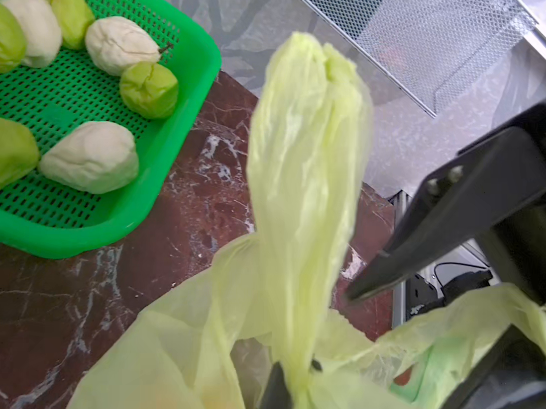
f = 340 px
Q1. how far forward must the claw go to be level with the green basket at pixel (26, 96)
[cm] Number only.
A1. 32.4

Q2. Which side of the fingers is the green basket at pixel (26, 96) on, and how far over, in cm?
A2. left by 31.0

